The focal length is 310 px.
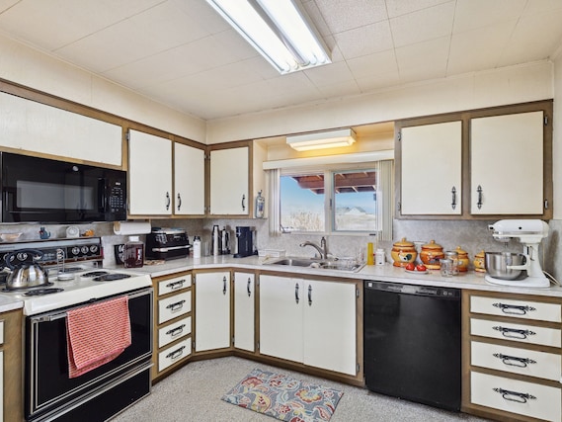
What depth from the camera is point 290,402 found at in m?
2.22

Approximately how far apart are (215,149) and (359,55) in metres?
1.89

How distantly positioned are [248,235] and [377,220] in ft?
4.52

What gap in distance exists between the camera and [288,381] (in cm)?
250

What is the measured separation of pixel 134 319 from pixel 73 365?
0.46 meters

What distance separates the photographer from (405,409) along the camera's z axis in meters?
2.16

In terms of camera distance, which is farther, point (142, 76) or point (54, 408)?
point (142, 76)

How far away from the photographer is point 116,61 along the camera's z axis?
85.2 inches

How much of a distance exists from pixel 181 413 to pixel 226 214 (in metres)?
1.87

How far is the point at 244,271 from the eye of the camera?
9.43ft

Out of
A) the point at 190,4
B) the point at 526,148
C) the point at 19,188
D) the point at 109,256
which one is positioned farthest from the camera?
the point at 109,256

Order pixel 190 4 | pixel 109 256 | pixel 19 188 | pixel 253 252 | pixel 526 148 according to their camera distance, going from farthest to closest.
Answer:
pixel 253 252, pixel 109 256, pixel 526 148, pixel 19 188, pixel 190 4

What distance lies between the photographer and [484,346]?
2.05 m

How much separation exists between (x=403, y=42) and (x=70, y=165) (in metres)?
2.39

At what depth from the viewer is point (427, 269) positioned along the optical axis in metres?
2.53

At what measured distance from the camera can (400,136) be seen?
2.60 m

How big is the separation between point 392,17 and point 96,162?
2.26 metres

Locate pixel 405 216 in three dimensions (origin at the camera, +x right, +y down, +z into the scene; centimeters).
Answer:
(104, 5, 258)

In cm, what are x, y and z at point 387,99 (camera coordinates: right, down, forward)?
(91, -96, 264)

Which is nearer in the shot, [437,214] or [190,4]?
[190,4]

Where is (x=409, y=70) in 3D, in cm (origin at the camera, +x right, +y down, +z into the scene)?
(96, -105, 231)

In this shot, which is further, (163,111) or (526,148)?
(163,111)

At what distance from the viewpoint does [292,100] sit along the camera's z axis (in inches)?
114
